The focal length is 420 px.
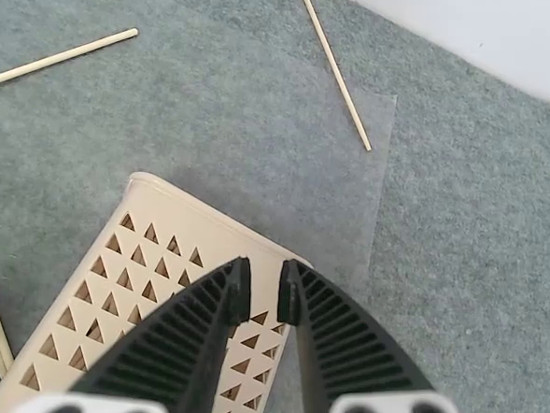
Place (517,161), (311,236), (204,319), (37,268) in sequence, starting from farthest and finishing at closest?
(517,161) > (311,236) > (37,268) > (204,319)

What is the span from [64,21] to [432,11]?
14.89 inches

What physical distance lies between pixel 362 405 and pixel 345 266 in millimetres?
314

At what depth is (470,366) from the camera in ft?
1.34

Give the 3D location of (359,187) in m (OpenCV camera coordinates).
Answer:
(0.083, -0.019, 0.413)

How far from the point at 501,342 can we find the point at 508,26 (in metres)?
0.34

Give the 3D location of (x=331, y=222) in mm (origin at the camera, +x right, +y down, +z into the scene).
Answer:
(52, 15, 391)

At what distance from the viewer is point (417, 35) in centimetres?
49.4

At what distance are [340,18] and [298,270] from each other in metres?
0.40

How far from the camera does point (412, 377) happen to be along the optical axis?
8.6cm

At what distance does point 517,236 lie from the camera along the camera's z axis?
0.47m

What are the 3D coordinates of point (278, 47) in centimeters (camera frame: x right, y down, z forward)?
(0.4, -15.8, 42.0)

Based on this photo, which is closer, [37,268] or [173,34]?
[37,268]

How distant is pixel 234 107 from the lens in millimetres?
385

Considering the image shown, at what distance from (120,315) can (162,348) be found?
0.588ft

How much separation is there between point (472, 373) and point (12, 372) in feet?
1.24

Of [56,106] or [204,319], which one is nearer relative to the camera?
[204,319]

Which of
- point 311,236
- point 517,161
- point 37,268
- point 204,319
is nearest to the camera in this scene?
point 204,319

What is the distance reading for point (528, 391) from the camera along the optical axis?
42.6cm

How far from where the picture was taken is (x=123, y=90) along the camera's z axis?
1.154ft

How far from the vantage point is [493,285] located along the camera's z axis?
1.452 feet

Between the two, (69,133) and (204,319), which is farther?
(69,133)

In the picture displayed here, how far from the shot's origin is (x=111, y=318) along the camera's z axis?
254 millimetres
